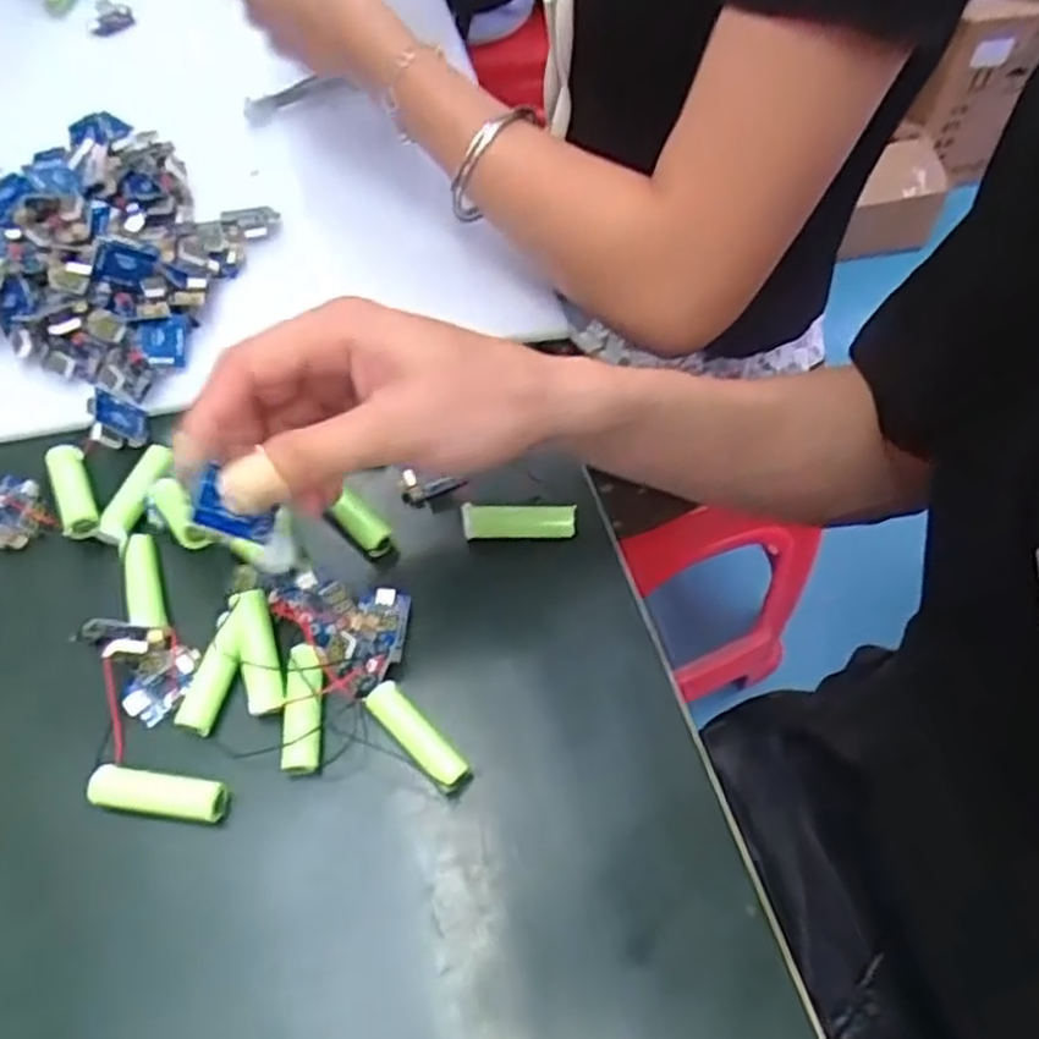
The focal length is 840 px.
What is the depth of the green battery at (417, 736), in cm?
33.3
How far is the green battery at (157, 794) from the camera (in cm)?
32.3
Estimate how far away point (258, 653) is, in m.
0.332
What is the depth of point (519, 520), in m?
0.374
